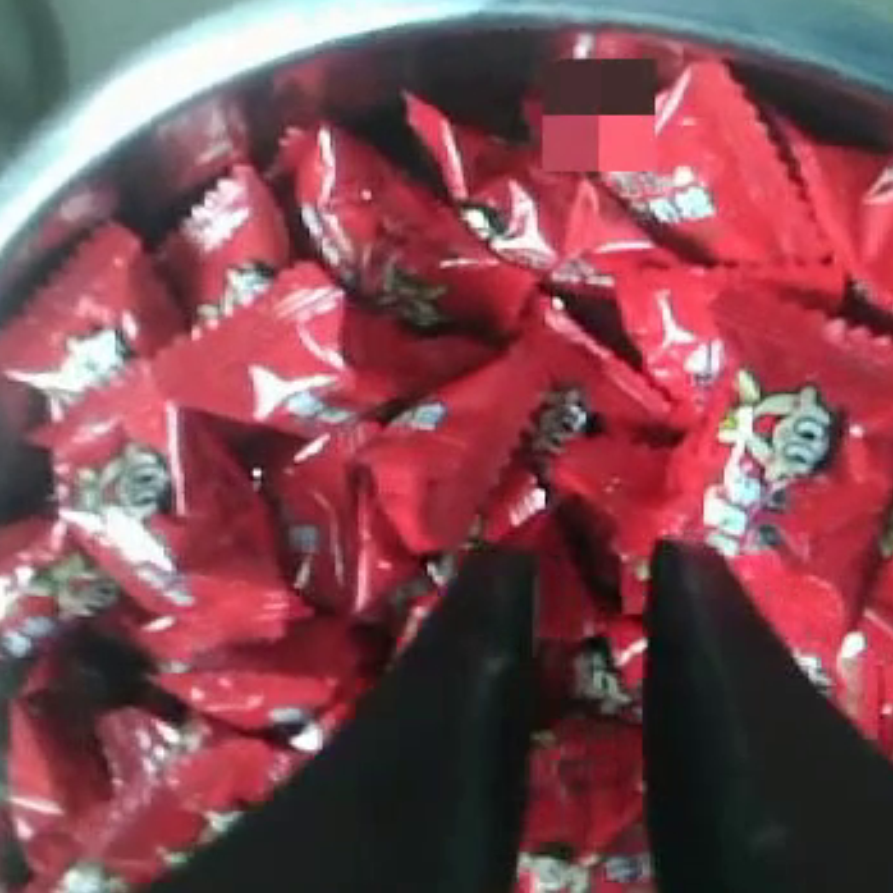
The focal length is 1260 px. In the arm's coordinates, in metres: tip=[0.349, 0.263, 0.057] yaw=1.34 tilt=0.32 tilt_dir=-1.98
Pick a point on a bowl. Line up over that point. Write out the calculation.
Bowl: pixel (461, 24)
Where the gripper would land: (689, 461)
Offset right in the picture ≈ -0.030 m
Offset up in the picture ≈ 0.053 m
Picture right, in the arm's axes = (cos(yaw), sin(yaw)) = (cos(1.34), sin(1.34)) = (0.229, 0.973)
Picture up, in the arm's axes = (-sin(yaw), cos(yaw)) = (-0.973, 0.229)
Move = offset right · picture right + offset up · picture up = -0.030 · (0.229, 0.973) + 0.053 · (-0.973, 0.229) = (-0.058, -0.017) m
Target = tip + move = (0.349, 0.263) + (-0.058, -0.017) = (0.291, 0.246) m
Distance to move = √((-0.058)² + (-0.017)²) = 0.060 m
Lined up already (within 0.02 m)? 0.060 ≥ 0.02, so no
